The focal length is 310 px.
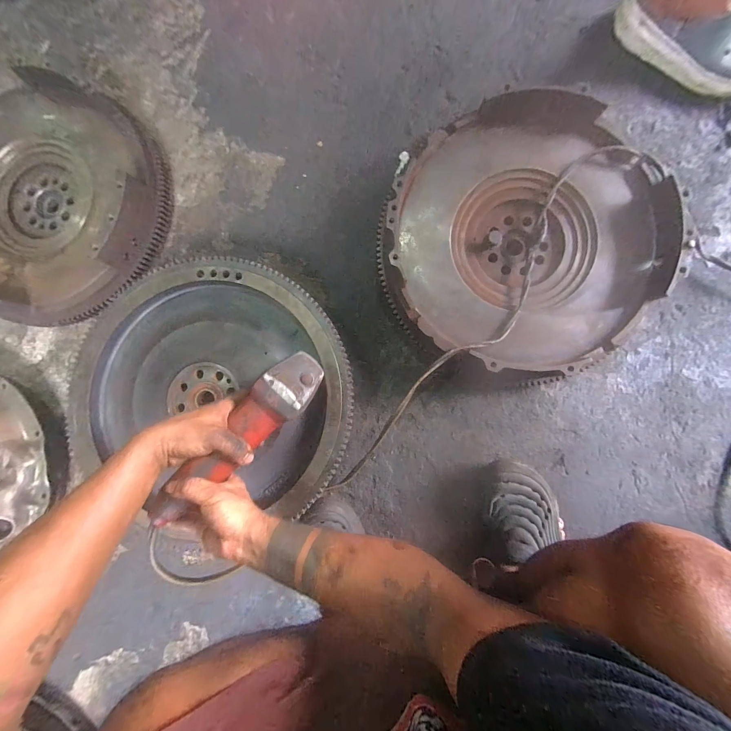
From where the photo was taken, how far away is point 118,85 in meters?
0.66

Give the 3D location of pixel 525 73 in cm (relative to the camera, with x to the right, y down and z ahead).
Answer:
(31.0, -56.7, 59.9)

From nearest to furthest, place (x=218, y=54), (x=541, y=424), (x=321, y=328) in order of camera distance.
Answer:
(x=321, y=328)
(x=541, y=424)
(x=218, y=54)

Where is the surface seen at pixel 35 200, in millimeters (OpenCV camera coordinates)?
(-675, -338, 631)

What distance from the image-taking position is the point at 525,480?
0.52 metres

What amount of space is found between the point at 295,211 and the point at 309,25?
0.38m

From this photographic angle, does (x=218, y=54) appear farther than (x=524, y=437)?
Yes

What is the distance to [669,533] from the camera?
8.77 inches

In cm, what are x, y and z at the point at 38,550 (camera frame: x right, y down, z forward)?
(-26.4, 14.9, 24.9)

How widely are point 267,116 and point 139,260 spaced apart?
0.39 meters

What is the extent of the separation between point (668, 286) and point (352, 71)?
2.274 ft

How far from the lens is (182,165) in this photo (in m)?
0.64

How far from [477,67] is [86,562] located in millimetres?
943

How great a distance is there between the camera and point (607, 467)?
0.56 metres

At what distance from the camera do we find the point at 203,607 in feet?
1.98

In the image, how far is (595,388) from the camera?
22.14 inches

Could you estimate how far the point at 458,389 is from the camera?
583 mm

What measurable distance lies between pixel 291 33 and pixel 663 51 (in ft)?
2.26

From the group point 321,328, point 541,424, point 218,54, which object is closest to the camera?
point 321,328

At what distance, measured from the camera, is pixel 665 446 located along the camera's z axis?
54.6 centimetres

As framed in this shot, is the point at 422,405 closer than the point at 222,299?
No

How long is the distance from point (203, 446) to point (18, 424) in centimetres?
51.6

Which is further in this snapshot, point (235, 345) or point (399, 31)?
point (399, 31)
